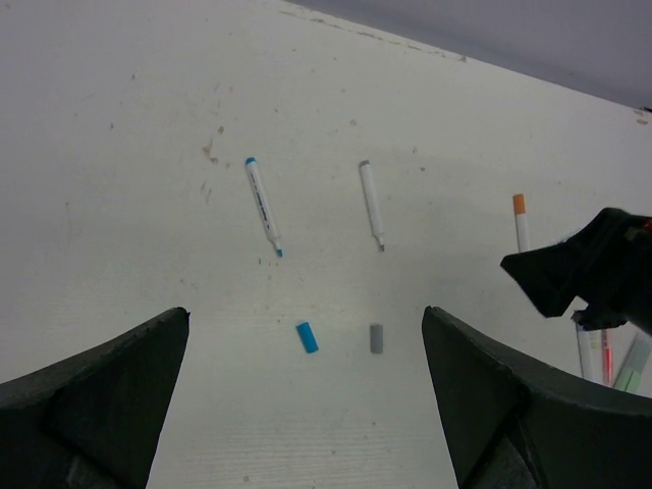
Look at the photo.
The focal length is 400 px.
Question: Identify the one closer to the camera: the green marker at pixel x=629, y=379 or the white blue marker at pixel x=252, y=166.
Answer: The white blue marker.

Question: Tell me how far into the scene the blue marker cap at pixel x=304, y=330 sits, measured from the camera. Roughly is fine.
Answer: ~16 in.

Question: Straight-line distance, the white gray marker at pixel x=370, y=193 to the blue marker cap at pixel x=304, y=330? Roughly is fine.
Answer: ~7 in.

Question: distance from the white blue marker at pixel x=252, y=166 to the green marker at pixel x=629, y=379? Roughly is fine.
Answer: ~22 in.

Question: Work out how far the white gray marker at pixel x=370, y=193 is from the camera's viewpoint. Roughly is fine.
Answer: ~19 in.

